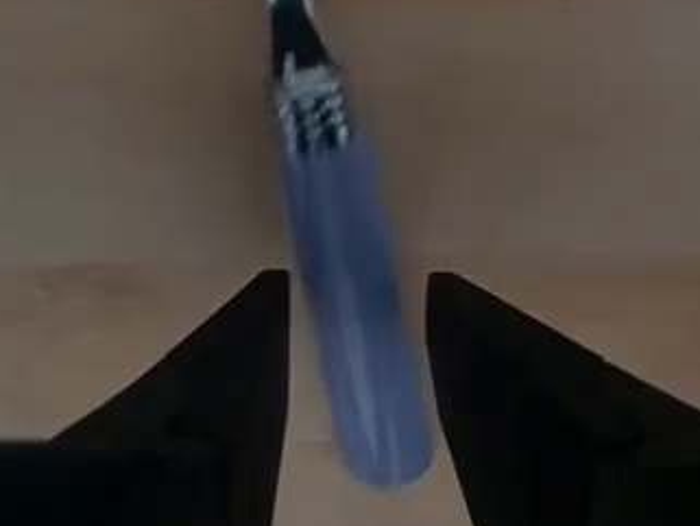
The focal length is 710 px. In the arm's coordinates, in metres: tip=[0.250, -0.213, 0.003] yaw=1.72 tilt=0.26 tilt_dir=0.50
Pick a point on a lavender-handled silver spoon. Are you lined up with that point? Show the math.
Lavender-handled silver spoon: at (308, 70)
Going straight down, the gripper lands at: (360, 281)
Error right in the image ≈ -0.008 m
Error up in the image ≈ 0.036 m
Image right, in the arm's axes = (cos(yaw), sin(yaw)) = (cos(1.72), sin(1.72)) = (-0.149, 0.989)
Image up, in the arm's axes = (-sin(yaw), cos(yaw)) = (-0.989, -0.149)
Move = error right × image right + error up × image up = -0.008 × (-0.149, 0.989) + 0.036 × (-0.989, -0.149) = (-0.034, -0.013) m
New position = tip + move = (0.250, -0.213) + (-0.034, -0.013) = (0.216, -0.226) m
Length of the move = √((-0.034)² + (-0.013)²) = 0.036 m
Lined up (within 0.02 m)? 0.036 ≥ 0.02, so no
